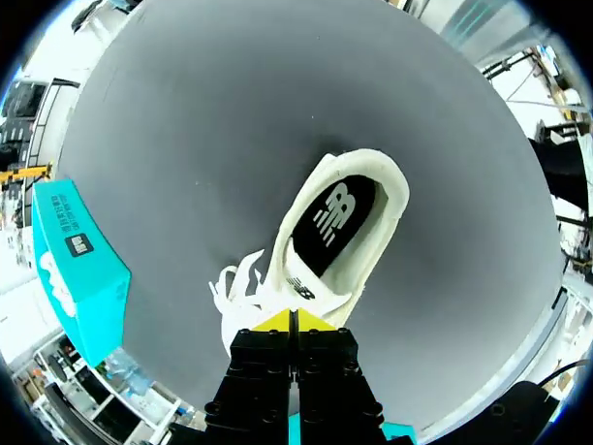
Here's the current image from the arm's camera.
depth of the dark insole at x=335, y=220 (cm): 19
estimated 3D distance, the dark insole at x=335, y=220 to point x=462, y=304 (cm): 26
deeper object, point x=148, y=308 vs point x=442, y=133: point x=148, y=308
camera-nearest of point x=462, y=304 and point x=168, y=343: point x=462, y=304
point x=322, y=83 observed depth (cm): 21
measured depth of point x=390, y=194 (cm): 12
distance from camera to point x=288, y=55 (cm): 20
